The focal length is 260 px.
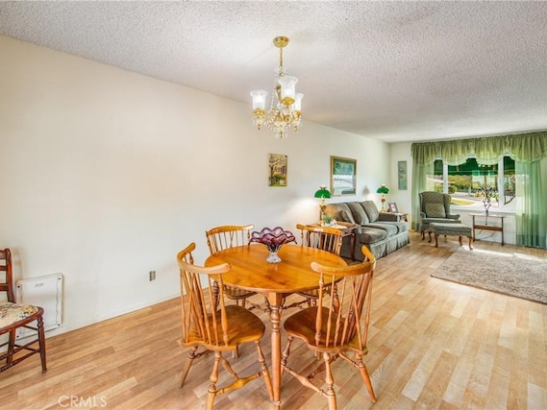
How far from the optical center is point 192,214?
3.12 meters

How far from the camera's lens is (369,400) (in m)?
1.63

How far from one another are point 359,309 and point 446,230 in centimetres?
503

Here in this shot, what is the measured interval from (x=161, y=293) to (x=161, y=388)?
135cm

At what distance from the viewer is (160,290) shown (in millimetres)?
2903

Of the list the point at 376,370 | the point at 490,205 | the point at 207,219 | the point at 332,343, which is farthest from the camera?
the point at 490,205

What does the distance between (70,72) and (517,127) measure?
700cm

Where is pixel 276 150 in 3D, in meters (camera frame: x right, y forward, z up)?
(0.04, 4.11, 0.85)

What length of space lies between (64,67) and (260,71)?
1724 millimetres

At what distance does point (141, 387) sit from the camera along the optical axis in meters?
1.69

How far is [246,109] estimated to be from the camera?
12.0ft

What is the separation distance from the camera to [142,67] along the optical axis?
251 centimetres

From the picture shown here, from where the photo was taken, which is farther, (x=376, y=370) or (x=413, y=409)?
(x=376, y=370)

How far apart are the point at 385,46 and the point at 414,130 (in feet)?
12.7

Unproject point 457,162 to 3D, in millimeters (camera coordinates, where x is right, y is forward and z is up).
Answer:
(4386, 6477, 1012)

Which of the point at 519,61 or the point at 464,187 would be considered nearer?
the point at 519,61

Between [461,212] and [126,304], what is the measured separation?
726 cm

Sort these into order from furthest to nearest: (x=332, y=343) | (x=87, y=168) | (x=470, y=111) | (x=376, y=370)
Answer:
(x=470, y=111)
(x=87, y=168)
(x=376, y=370)
(x=332, y=343)

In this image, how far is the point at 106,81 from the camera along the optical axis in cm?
245

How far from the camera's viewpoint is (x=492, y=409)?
1.59 metres

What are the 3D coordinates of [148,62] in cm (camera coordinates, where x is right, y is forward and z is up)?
(-117, 242, 132)

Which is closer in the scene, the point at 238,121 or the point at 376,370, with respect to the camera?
the point at 376,370

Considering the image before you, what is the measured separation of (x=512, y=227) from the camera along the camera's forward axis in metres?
5.91
